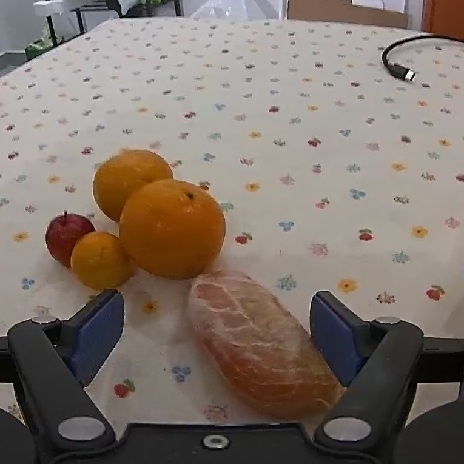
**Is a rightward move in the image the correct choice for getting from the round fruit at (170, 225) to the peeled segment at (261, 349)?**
Yes

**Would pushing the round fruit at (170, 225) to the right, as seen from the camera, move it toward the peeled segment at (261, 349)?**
Yes

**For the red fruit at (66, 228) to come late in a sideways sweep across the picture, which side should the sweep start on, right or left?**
Right

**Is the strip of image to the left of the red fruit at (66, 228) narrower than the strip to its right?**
Yes

